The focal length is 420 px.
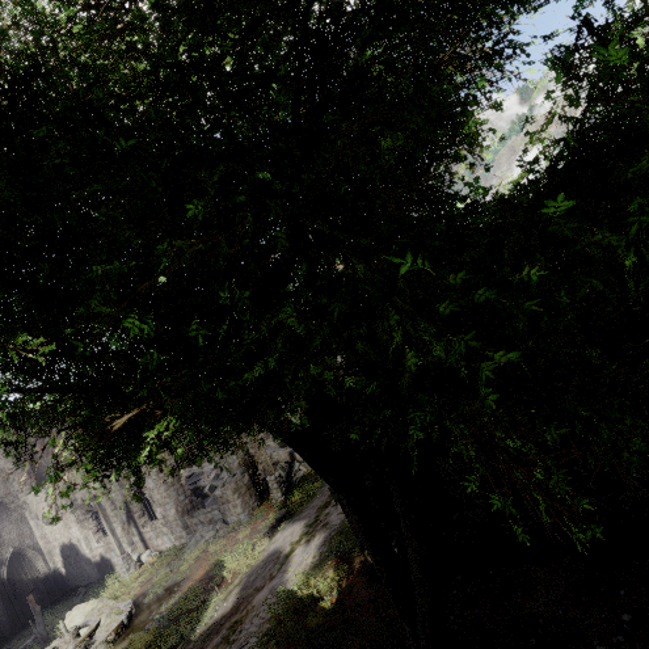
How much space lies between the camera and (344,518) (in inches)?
591

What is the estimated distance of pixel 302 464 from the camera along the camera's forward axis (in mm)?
24624

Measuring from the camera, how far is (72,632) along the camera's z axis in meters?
16.2

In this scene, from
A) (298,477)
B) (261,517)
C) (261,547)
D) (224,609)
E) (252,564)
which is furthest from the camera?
(298,477)

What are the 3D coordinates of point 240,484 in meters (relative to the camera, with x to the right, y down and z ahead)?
(-4.08, 7.96, 21.40)

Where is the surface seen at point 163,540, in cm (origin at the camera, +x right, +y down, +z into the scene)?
(-909, 1235, 2491)

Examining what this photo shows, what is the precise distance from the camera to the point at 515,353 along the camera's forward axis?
58.9 inches

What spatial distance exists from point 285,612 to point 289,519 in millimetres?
6756

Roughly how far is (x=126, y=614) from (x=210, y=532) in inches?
197

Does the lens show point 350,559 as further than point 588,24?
Yes

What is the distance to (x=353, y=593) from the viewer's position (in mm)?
10837

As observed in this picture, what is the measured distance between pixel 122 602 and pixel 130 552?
29.7 feet

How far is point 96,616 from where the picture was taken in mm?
17094

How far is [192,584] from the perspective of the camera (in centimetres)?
1686

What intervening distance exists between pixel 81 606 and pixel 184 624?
894 centimetres

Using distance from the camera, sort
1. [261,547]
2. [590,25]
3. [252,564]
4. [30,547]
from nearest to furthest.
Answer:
[590,25], [252,564], [261,547], [30,547]

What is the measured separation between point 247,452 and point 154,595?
11.0 metres

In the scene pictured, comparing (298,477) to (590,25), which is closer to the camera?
(590,25)

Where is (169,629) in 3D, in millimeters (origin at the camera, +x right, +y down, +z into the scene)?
(-4958, 9926, 14241)

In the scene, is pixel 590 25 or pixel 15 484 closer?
pixel 590 25

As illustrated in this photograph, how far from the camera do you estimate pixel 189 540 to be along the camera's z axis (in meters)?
22.0

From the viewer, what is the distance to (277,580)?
43.9 ft

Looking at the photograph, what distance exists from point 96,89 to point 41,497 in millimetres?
35913
